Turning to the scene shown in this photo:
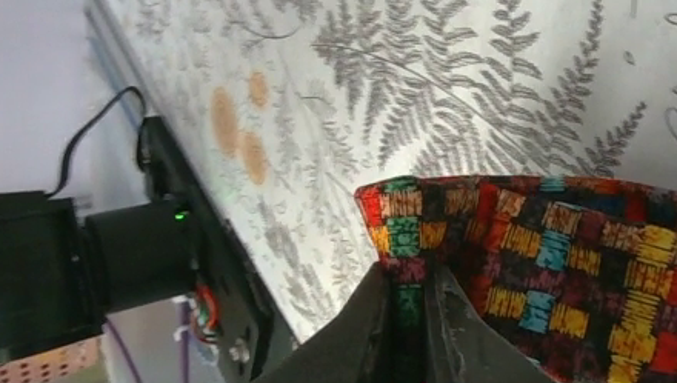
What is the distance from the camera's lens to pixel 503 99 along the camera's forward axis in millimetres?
186

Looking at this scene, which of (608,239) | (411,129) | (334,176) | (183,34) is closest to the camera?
(608,239)

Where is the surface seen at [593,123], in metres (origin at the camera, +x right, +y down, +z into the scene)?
(0.064, -0.017, 0.161)

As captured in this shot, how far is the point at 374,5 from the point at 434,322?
0.152 meters

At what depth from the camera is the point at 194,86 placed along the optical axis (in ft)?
1.365

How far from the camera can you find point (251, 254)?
1.263 feet

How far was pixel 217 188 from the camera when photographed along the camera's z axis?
41.3 cm

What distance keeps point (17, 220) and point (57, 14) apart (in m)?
0.331

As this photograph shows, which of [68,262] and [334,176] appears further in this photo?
[68,262]

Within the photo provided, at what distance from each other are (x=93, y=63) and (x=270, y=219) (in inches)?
14.76

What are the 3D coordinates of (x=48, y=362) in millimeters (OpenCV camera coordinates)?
(-369, 220, 900)

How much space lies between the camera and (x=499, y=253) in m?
0.142

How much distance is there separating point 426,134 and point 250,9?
0.467 feet

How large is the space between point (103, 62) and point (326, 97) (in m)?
0.388

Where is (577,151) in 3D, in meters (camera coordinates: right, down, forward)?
(0.062, -0.010, 0.166)

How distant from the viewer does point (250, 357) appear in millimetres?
392

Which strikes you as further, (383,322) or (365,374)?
(383,322)

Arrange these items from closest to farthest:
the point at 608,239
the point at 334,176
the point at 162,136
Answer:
the point at 608,239, the point at 334,176, the point at 162,136

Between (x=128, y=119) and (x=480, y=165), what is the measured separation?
0.427 meters

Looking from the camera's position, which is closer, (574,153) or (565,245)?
(565,245)

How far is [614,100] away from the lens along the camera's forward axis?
154 mm

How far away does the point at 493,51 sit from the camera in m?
0.187

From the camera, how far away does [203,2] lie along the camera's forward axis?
37.6 cm
